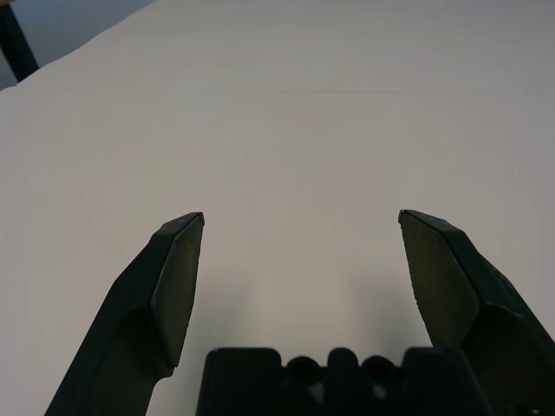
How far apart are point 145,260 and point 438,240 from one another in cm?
8.2

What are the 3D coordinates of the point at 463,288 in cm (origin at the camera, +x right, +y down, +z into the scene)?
(4.6, 1.9, 8.4)

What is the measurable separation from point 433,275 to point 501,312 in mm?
27

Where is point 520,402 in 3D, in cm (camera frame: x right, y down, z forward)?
(5.0, 4.0, 7.0)

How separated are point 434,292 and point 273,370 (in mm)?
63

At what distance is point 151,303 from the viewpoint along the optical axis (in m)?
0.078

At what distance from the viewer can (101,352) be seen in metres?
0.067

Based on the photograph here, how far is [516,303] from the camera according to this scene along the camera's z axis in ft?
0.246

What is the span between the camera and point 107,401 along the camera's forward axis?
0.066m

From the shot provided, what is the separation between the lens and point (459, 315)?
0.085 m

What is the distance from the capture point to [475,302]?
0.078m

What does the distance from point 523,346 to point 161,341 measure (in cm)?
7.9

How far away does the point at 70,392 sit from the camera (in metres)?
0.060

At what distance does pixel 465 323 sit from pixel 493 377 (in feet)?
0.041

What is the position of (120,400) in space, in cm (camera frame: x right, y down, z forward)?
(-3.3, 4.0, 7.0)

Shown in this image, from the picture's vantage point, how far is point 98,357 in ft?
0.217

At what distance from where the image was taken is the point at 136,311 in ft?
0.251

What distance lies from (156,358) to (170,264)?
2.3 centimetres
